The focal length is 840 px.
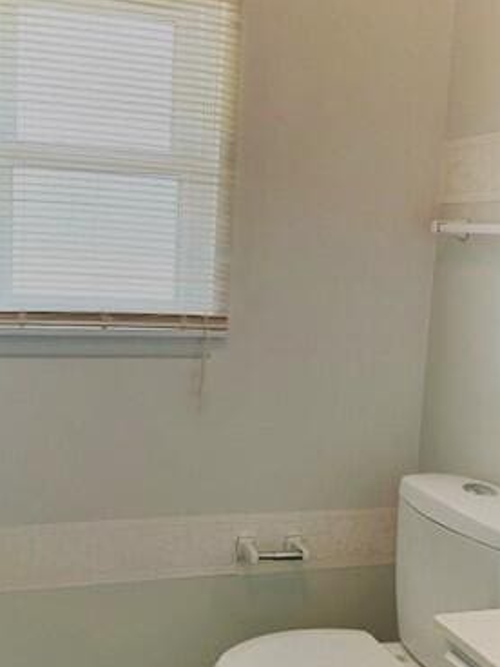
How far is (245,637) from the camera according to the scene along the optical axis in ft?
7.51

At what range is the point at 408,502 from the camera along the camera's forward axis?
2.00 metres

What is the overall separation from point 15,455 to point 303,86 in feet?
3.88

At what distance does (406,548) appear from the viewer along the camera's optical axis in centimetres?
201

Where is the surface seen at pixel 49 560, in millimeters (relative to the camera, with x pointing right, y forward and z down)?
(-511, 2087, 580)

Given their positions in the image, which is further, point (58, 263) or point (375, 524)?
point (375, 524)

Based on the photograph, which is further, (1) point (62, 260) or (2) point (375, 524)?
(2) point (375, 524)

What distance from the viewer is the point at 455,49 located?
2.27 metres

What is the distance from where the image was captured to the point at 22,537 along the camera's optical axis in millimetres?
2059

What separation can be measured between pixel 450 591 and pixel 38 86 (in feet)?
4.85

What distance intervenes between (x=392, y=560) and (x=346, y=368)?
1.90ft

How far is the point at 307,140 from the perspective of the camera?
7.17 feet

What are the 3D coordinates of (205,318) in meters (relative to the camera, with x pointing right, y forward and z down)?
(-0.11, 2.13, -0.04)

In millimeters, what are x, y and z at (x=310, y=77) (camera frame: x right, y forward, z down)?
(153, 2170, -653)

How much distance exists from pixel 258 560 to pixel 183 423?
0.43 metres

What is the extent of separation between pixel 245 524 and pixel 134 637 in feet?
1.38

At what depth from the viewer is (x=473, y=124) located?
7.22 ft

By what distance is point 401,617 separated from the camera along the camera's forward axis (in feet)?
6.68

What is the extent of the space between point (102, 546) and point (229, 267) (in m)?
0.79

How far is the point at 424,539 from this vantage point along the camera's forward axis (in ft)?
6.36
